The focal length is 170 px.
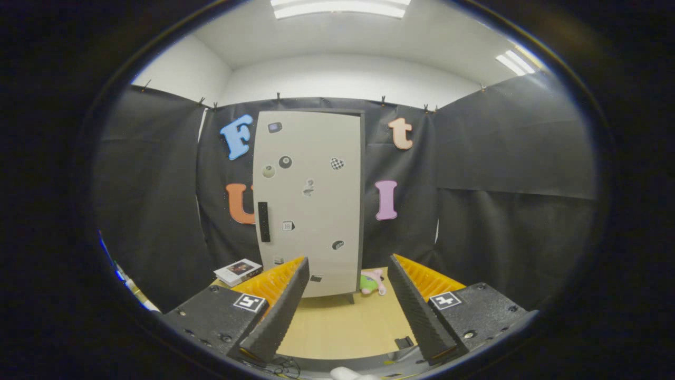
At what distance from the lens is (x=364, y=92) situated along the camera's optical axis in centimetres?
105.5

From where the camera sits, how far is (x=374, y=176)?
1.10m

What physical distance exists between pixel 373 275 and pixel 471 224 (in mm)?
732

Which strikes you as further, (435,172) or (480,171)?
(435,172)

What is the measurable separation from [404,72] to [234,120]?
1.47 metres

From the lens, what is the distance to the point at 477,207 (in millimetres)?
818

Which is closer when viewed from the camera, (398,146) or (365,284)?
(365,284)

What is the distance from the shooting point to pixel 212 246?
896 mm

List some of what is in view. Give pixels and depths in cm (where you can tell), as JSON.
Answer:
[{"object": "dark vertical handle", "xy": [263, 221]}, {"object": "flat white box", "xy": [238, 272], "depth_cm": 66.4}, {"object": "black cloth wall", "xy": [501, 184]}, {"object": "small square marker", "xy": [249, 303]}, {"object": "shoe cabinet", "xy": [308, 203]}]

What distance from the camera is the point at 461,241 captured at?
89.8 cm

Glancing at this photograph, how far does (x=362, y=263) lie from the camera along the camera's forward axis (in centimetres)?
111.5

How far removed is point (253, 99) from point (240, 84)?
0.31 metres

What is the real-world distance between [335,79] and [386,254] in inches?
61.21

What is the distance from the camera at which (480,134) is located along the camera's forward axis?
748mm

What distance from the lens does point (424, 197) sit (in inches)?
43.84

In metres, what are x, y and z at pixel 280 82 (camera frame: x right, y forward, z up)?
(-0.481, 0.983, 0.980)

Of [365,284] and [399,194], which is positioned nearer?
[365,284]

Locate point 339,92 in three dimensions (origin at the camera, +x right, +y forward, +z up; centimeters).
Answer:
(-2.3, 103.9, 82.9)
